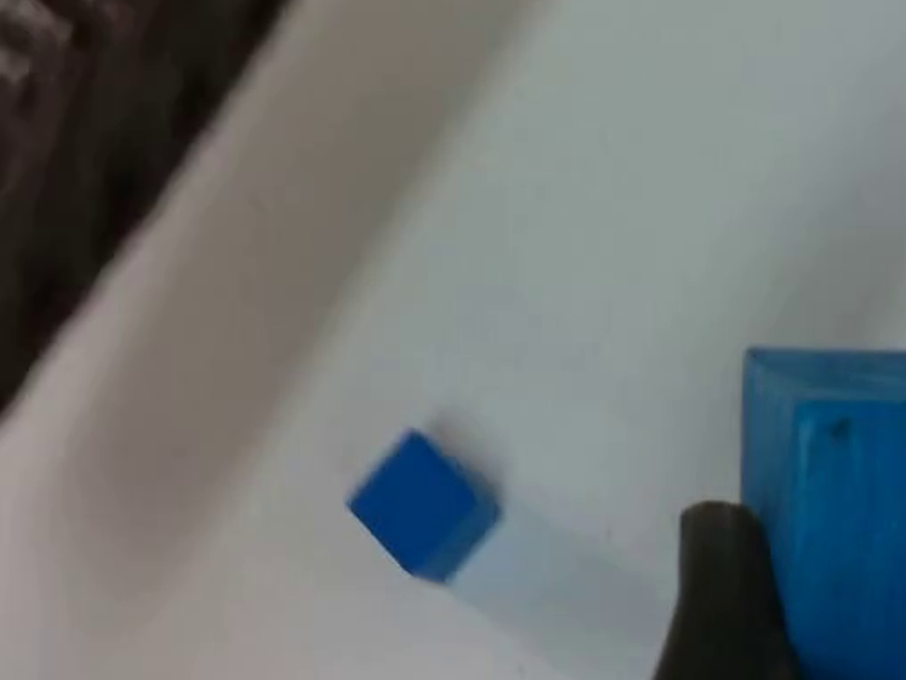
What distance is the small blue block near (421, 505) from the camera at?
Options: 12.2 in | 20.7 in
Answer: 12.2 in
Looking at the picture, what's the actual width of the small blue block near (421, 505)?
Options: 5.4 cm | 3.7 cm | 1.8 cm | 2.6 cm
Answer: 3.7 cm
